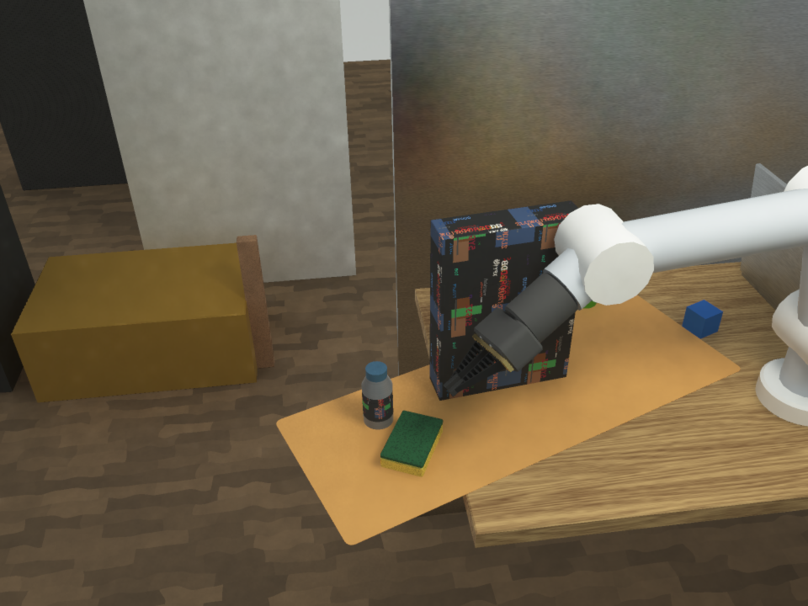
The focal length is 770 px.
### Does the cube located at (702, 319) lie beyond 90 cm of the camera? Yes or no?
Yes

### Tell me how far into the scene the bottle located at (377, 396) sits, measured from the camera. Give it in cm. Use a full sentence.
The range from the camera to the bottle located at (377, 396) is 106.4 cm.

### What margin of depth does the point at (795, 270) have over the point at (430, 435) in cm? Use a full sentence.
The point at (795, 270) is farther from the camera than the point at (430, 435) by 18.1 cm.

### Check if the point at (289, 123) is closer to camera than the point at (406, 416). Yes or no?
No

### Need to know how much deeper the point at (373, 168) is than the sponge located at (411, 443). Give it in cm. Use a full sentence.
The depth offset of the point at (373, 168) relative to the sponge located at (411, 443) is 287.3 cm.

### Determine the distance from the box located at (489, 280) to the point at (430, 435). Give it in cm. Use a full sentence.
The point at (430, 435) lies at a distance from the box located at (489, 280) of about 22.8 cm.

### Need depth of the box located at (489, 280) from the camera. Give it in cm. Use a full sentence.
The estimated depth of the box located at (489, 280) from the camera is 104.4 cm.

### 70 cm: is the point at (514, 386) farther than that from the camera? Yes or no?
Yes

